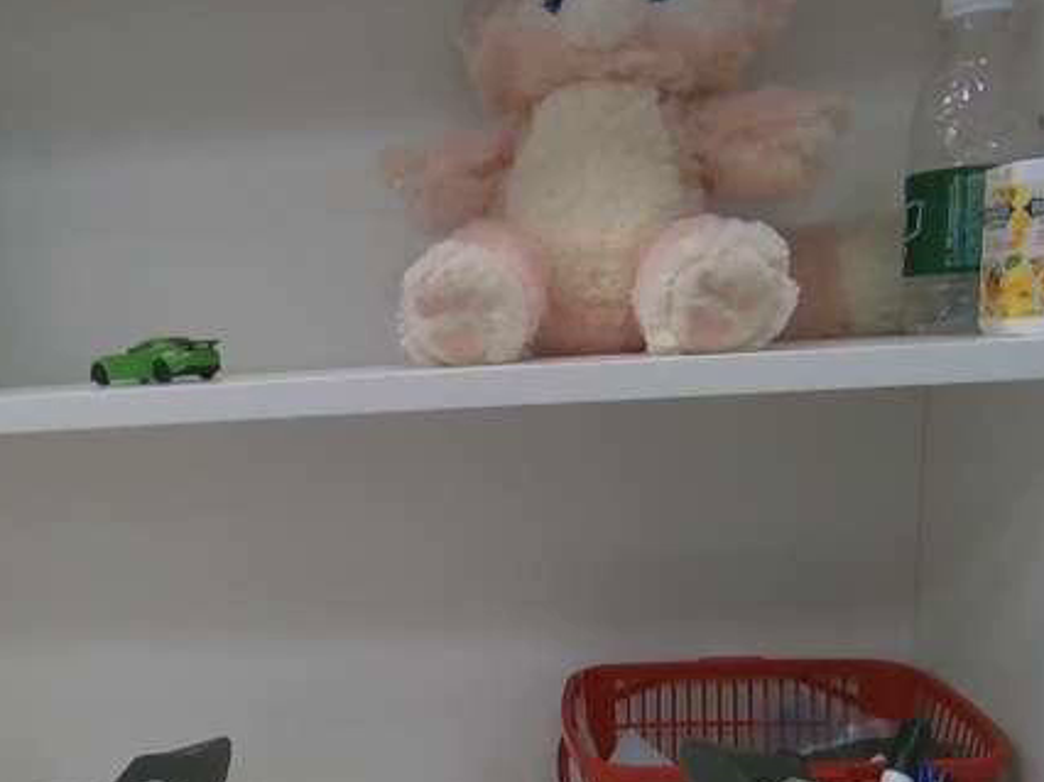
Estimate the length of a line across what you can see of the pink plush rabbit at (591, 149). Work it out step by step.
True span ≈ 21.4 cm
Endpoints: (435, 149), (822, 149)
Apparent span = 822 − 435 = 387 px
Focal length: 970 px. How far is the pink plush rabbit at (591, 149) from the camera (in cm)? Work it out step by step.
Depth = focal length × true span / apparent span = 970 × 21.4 / 387 = 53.6 cm
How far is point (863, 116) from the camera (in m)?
0.623
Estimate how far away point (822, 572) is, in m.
0.691
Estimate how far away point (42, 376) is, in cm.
73.0
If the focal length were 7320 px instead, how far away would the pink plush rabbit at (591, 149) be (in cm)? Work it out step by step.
Depth = focal length × true span / apparent span = 7320 × 21.4 / 387 = 404.8 cm
